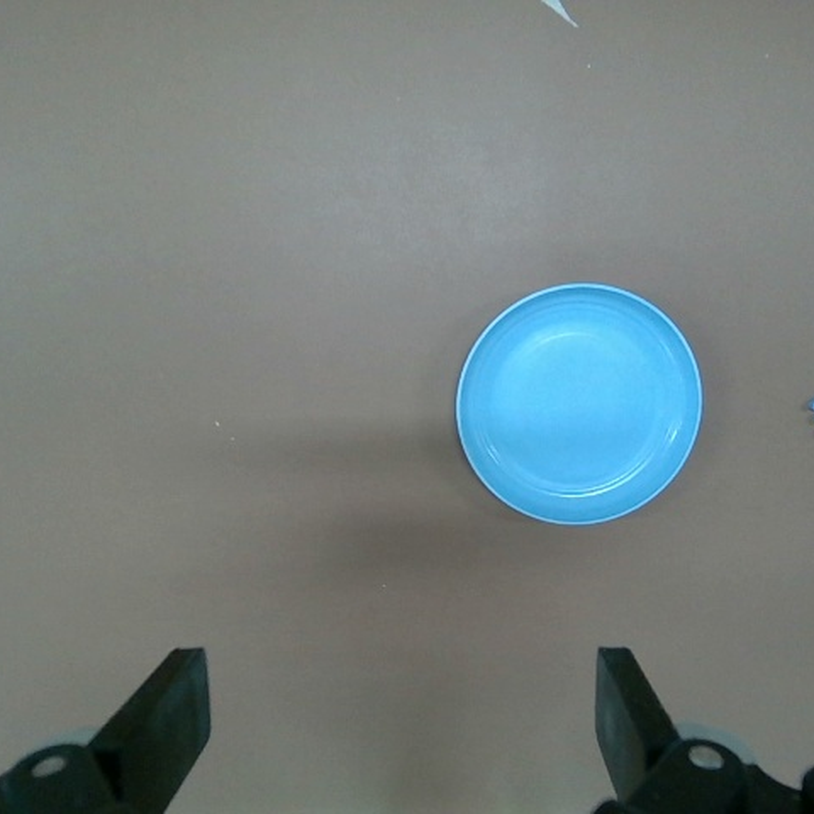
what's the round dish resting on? a plain grey-brown surface
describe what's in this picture A round blue plate sits on a plain grey-brown surface, with two black gripper fingers at the bottom corners, a pale pointed scrap at the top edge and a tiny bit of something blue at the right edge.
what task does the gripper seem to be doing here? Its jaws are open and empty above the surface, so it may be about to pick something up, but the exact task isn't clear.
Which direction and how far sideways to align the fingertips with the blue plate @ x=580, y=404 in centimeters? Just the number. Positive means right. +12.1
